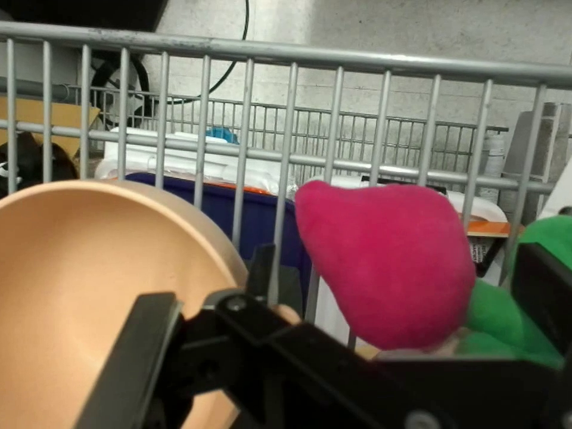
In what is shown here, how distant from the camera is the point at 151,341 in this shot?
0.098 meters

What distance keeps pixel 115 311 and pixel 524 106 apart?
0.821 metres

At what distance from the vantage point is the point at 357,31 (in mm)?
847

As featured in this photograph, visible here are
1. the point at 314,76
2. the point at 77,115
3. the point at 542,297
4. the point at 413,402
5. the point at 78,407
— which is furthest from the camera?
the point at 314,76

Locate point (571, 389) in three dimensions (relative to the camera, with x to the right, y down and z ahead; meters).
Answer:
(0.049, 0.030, 0.072)

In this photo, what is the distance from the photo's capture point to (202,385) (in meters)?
0.108

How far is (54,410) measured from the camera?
0.194 metres

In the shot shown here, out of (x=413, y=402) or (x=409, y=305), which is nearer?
(x=413, y=402)

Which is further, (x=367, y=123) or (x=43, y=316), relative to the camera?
(x=367, y=123)

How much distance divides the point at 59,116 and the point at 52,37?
0.536 m

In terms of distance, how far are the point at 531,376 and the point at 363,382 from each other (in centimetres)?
3.7

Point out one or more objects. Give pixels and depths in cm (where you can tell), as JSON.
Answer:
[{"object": "peach bowl", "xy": [57, 269], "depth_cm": 20.6}, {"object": "wire shelf", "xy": [320, 54]}, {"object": "purple toy", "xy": [386, 265]}]

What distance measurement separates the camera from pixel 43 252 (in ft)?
0.647

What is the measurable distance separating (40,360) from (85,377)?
21 mm

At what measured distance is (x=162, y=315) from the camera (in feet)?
0.355

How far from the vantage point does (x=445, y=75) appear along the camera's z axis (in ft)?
0.569

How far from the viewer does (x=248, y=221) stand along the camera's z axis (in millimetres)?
596

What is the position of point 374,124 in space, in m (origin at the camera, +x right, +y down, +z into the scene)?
(0.163, -0.164, 0.791)
